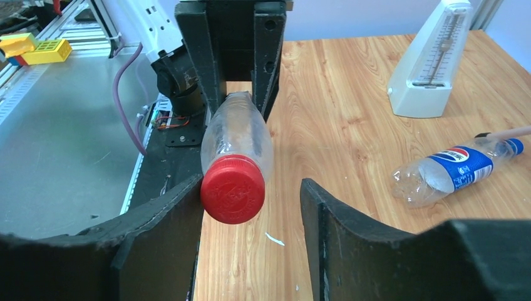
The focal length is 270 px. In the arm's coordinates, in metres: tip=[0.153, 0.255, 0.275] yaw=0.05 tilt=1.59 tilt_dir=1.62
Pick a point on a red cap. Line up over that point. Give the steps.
Red cap: pixel (233, 186)
Spot straight below the gripper: (264, 294)
Offset right in the picture: about -0.008 m
Offset up in the picture: about -0.016 m, ignoring height (the point only appears above the landing spot because of the viewpoint)
Picture right, in the arm's axes = (cos(yaw), sin(yaw)) = (cos(0.05), sin(0.05)) = (0.999, 0.050)
Picture up, in the arm's axes = (-sin(yaw), cos(yaw)) = (-0.050, 0.999)
Move = offset right * picture right + offset up * picture up = -0.008 * (0.999, 0.050) + (-0.016) * (-0.050, 0.999) = (-0.007, -0.016) m
Target = tip + move = (0.153, 0.255) + (-0.007, -0.016) = (0.146, 0.239) m
Length of the move = sqrt((-0.007)^2 + (-0.016)^2) = 0.017 m
Lined up already (within 0.02 m)? 0.017 < 0.02, so yes
